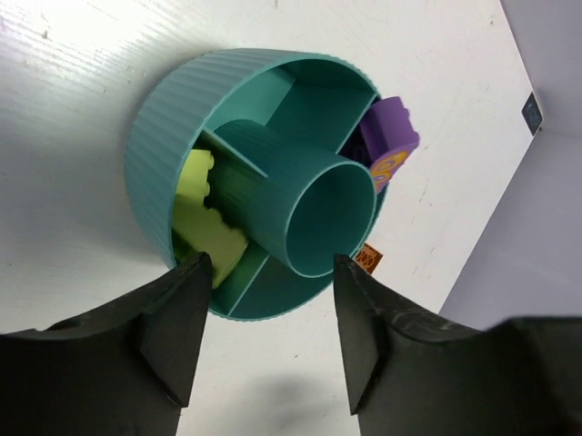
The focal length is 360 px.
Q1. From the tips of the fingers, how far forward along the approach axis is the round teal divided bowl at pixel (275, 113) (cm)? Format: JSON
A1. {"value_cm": 13}

